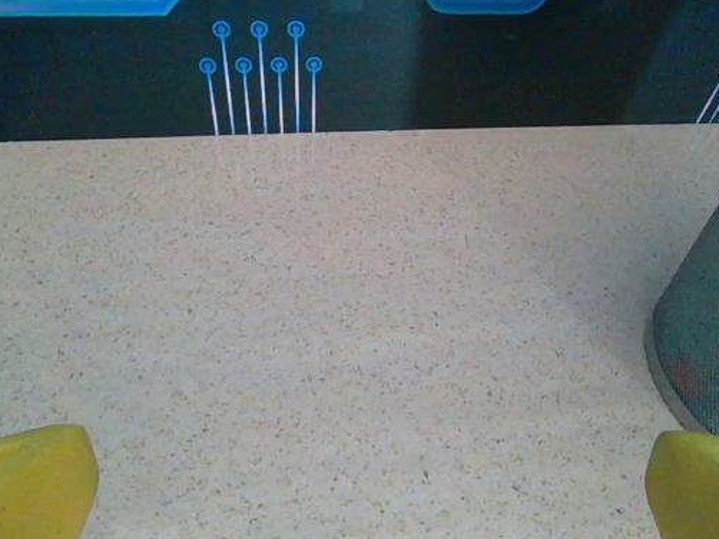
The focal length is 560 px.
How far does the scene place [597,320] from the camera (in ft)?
1.63

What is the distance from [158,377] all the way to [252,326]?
3.31 inches

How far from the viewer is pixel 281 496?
38.3 cm

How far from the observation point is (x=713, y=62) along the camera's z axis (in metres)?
0.65

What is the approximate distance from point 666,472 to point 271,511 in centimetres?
33.4

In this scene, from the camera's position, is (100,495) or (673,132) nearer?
(100,495)

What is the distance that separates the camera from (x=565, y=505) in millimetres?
391

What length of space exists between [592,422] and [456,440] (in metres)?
0.11

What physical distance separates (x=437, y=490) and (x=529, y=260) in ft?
0.81

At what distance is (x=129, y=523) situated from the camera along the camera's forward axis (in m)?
0.36

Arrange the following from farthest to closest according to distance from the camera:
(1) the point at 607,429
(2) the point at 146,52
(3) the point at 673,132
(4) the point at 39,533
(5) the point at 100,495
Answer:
(3) the point at 673,132 > (2) the point at 146,52 > (1) the point at 607,429 > (5) the point at 100,495 > (4) the point at 39,533

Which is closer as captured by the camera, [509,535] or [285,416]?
[509,535]

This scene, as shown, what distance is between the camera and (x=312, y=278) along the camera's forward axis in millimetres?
507

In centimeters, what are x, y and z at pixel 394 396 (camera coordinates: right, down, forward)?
(2.7, 9.8, 43.7)

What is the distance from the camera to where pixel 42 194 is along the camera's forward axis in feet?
1.82

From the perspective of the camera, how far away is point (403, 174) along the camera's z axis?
0.61m

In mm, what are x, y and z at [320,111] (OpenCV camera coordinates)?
(-45, -180, 629)

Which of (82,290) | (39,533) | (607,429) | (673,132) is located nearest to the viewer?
(39,533)

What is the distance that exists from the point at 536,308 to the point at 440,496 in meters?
0.20

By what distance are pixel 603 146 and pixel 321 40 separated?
36.1 centimetres

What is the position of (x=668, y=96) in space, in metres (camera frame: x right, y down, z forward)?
(0.382, -0.213, 0.677)

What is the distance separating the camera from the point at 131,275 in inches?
19.48

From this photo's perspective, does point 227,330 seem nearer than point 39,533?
No
